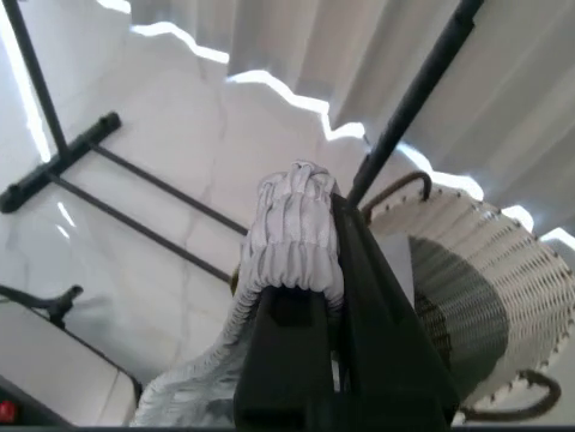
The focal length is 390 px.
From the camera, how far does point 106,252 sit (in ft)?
3.079

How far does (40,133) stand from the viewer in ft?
3.530

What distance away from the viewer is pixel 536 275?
2.280 ft

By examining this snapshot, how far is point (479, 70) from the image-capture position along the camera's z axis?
3.445 feet

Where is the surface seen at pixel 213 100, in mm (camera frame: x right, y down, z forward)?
(-251, -393, 1312)

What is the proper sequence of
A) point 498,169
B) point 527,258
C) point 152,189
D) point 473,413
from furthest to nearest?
point 498,169, point 152,189, point 527,258, point 473,413

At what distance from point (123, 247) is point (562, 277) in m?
0.925

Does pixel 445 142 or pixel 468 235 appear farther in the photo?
pixel 445 142

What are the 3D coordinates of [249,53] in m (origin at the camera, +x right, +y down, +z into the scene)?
(-0.132, -0.565, 1.342)

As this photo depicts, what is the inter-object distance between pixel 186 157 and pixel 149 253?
1.099 ft

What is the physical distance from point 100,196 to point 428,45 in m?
0.969

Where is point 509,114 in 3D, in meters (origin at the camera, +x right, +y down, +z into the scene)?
(0.635, -0.290, 1.100)

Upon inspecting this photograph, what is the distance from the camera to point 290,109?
1.372 metres

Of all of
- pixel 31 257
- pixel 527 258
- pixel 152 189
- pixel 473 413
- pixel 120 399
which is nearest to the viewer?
pixel 473 413

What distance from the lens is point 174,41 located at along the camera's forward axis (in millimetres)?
1432

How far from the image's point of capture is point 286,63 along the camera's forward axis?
1.332m

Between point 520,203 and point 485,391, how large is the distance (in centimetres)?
91.7

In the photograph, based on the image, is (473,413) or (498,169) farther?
(498,169)

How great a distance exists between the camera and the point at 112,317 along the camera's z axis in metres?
0.862

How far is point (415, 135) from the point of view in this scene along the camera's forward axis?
1.297 meters

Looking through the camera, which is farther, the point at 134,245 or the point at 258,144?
the point at 258,144

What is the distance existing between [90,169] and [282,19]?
74.4cm

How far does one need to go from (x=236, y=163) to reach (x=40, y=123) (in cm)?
56.9
